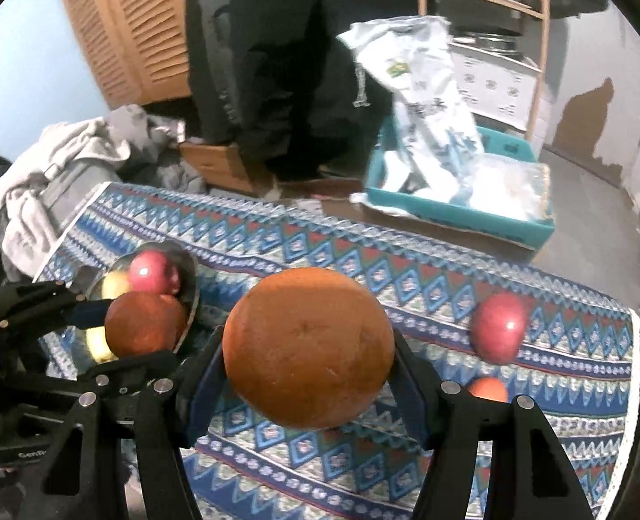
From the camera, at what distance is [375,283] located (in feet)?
1.031

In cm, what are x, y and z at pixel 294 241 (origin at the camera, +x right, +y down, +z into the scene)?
(-3.1, -2.3, 34.1)

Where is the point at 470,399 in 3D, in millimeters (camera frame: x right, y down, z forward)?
(46, 42, 67)

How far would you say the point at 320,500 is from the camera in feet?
0.613

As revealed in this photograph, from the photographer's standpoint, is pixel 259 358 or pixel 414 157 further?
pixel 414 157

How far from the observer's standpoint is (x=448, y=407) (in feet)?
0.218

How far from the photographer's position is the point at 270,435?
228 mm

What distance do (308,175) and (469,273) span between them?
2.162ft

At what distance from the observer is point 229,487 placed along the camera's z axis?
7.54 inches

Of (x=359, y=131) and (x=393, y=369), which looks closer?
(x=393, y=369)

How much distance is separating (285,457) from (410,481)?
125 mm

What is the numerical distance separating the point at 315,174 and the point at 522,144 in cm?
61.1

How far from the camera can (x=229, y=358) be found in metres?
0.089

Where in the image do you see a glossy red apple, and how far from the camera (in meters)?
(500, 326), 0.212 meters

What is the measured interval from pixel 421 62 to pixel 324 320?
20.11 inches

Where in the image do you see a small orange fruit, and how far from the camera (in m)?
(488,388), 0.203 m

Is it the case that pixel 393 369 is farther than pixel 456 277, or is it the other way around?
pixel 456 277

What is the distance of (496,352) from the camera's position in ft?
0.702

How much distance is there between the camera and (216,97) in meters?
0.536
